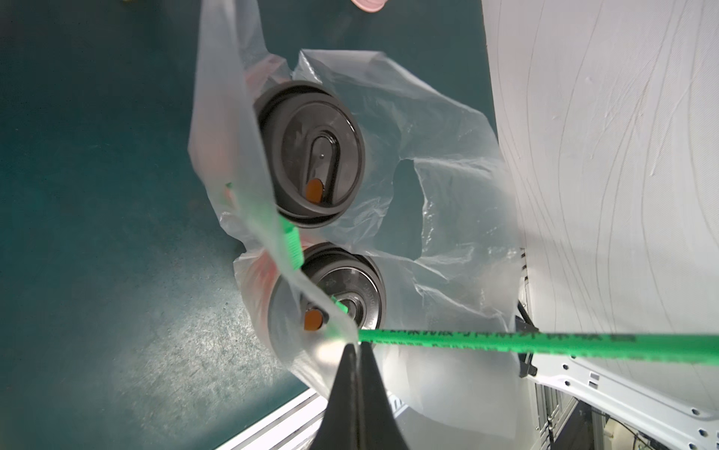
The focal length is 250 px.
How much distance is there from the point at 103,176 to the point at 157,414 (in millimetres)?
229

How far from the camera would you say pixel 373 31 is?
1.284 feet

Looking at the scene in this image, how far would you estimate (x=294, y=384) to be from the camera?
33.2cm

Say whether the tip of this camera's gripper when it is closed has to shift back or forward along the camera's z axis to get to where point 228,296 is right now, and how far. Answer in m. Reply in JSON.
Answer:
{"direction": "forward", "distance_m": 0.197}

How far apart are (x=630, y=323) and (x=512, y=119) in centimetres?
46.5

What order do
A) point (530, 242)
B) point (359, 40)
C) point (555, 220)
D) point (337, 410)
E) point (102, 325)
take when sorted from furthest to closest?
point (530, 242) > point (555, 220) > point (359, 40) > point (102, 325) > point (337, 410)

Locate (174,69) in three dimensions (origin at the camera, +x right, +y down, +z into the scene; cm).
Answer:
(-18.9, -14.6, 26.2)

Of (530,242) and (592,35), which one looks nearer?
(592,35)

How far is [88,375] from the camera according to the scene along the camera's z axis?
9.10 inches

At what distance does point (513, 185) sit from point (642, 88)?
25.8 centimetres

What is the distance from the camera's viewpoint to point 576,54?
0.474 metres

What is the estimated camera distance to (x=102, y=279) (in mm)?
235

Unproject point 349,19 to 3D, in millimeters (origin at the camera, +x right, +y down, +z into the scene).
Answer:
(-8, -274, 370)

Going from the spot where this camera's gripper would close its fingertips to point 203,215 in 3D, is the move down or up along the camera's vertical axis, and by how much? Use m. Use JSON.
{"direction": "up", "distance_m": 0.054}

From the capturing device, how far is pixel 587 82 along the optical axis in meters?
0.471

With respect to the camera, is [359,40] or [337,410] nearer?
[337,410]

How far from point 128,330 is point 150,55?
257 millimetres

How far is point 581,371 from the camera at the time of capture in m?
0.354

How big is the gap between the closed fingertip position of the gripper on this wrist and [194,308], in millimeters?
255

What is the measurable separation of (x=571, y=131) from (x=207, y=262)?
67.8cm

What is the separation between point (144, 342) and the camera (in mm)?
252

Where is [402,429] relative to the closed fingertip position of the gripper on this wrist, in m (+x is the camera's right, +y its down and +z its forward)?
(0.080, 0.290, 0.338)

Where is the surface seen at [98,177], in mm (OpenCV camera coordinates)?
(-239, -36, 233)

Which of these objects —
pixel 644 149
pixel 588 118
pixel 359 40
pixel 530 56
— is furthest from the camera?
pixel 530 56

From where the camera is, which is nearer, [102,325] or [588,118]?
[102,325]

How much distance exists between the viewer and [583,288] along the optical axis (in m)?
0.559

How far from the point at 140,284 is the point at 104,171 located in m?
0.106
